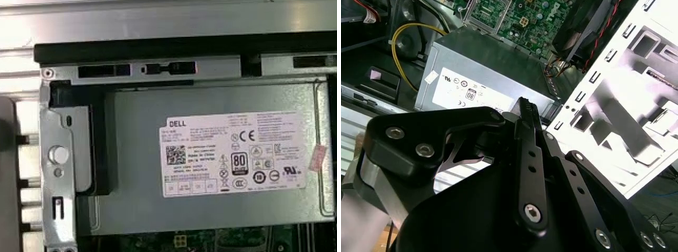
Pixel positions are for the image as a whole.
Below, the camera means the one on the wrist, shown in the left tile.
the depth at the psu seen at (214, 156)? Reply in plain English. It's 22 cm away.
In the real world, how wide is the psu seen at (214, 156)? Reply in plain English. About 9 cm.
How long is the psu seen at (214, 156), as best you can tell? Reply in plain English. It measures roughly 15 cm.
